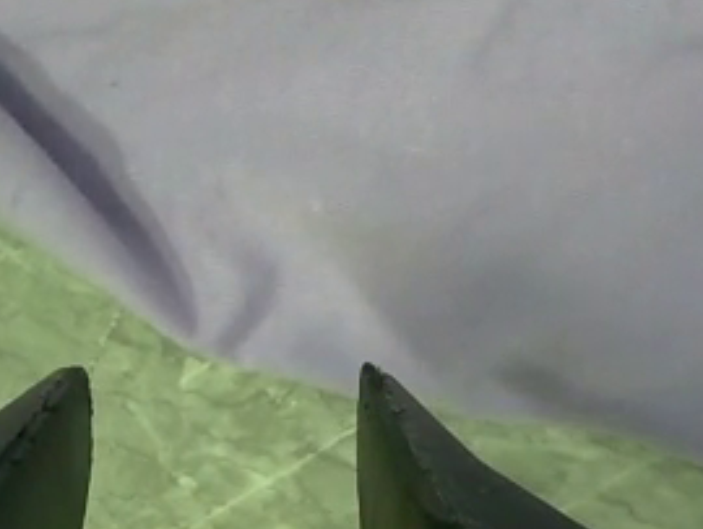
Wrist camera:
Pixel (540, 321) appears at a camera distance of nineteen centimetres.
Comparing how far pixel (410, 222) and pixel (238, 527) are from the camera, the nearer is pixel (410, 222).
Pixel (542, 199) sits nineteen centimetres from the camera.
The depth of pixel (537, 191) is nineteen centimetres.
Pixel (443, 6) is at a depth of eighteen centimetres.
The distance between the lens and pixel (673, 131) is eighteen centimetres.
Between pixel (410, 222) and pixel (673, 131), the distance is five centimetres.
